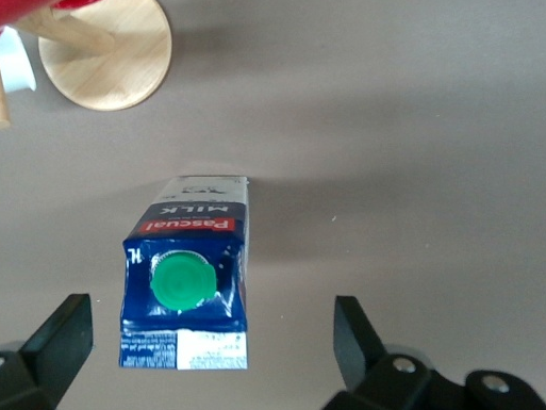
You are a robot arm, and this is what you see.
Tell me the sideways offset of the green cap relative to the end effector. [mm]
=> left by 19
